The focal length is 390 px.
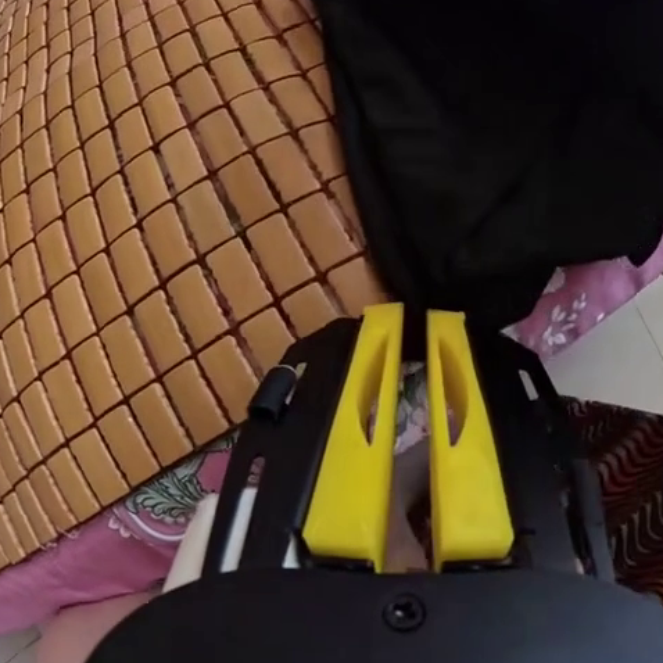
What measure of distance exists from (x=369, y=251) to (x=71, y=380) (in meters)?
0.164

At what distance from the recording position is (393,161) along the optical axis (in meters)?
0.166

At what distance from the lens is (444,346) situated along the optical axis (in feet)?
0.335

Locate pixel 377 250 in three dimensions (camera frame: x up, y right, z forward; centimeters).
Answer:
(3.5, 2.0, 16.8)

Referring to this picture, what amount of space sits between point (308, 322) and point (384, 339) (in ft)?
0.230

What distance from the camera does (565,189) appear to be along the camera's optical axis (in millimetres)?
151

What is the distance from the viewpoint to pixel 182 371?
0.176 metres

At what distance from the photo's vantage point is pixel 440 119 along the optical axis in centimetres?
16.7

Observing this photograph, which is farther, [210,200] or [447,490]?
[210,200]

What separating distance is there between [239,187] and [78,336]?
111mm

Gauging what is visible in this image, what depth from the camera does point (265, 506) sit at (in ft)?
0.232

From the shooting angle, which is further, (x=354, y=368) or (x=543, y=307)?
(x=543, y=307)

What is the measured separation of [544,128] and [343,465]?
0.178 meters

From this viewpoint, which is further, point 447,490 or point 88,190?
point 88,190

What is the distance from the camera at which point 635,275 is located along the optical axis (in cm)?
18.4

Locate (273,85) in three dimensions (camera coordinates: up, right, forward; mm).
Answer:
(130, -37, 187)

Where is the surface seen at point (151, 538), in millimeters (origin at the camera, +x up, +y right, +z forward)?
(-107, -98, 182)

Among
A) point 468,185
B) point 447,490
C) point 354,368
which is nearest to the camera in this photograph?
point 447,490

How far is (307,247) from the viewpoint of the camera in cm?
17.6

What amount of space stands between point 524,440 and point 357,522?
38 millimetres

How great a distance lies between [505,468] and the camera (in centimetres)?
6.9

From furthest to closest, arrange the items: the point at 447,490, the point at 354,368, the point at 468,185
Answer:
the point at 468,185, the point at 354,368, the point at 447,490
